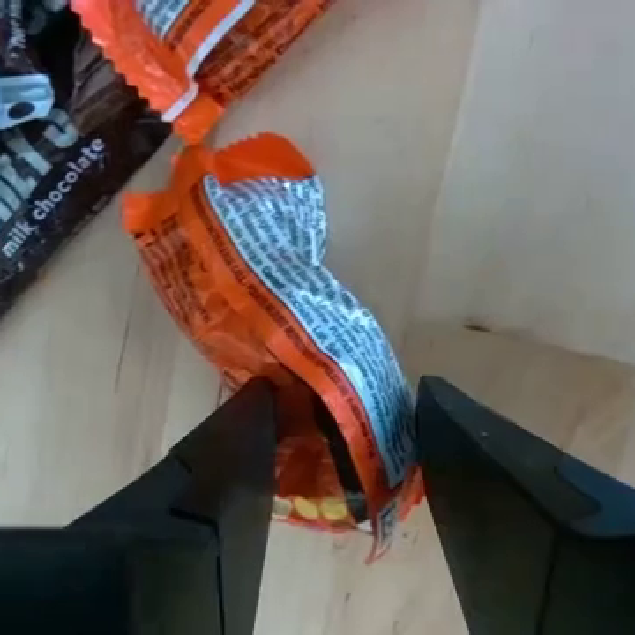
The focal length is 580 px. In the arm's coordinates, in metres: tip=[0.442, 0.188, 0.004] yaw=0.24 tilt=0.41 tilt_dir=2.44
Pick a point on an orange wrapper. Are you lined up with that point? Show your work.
Orange wrapper: pixel (274, 334)
Where the gripper would land: (360, 411)
Offset right in the picture ~ -0.012 m
Offset up in the picture ~ 0.015 m
Picture right, in the arm's axes = (cos(yaw), sin(yaw)) = (cos(0.24), sin(0.24)) = (0.971, 0.238)
Picture up, in the arm's axes = (-sin(yaw), cos(yaw)) = (-0.238, 0.971)
Move = offset right * picture right + offset up * picture up = -0.012 * (0.971, 0.238) + 0.015 * (-0.238, 0.971) = (-0.015, 0.012) m
Goal = tip + move = (0.442, 0.188) + (-0.015, 0.012) = (0.427, 0.200) m
Length of the move = sqrt((-0.015)**2 + 0.012**2) = 0.019 m
Lined up (within 0.02 m)? 0.019 < 0.02, so yes
